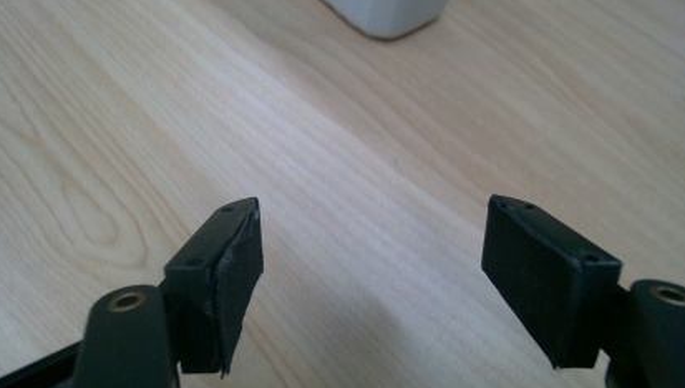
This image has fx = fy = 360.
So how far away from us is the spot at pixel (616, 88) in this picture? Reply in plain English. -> The spot at pixel (616, 88) sits about 22.4 cm away.
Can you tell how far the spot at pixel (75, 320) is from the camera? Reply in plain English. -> It's about 11.5 cm away.
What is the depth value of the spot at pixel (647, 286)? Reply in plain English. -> I'd say 6.4 cm.
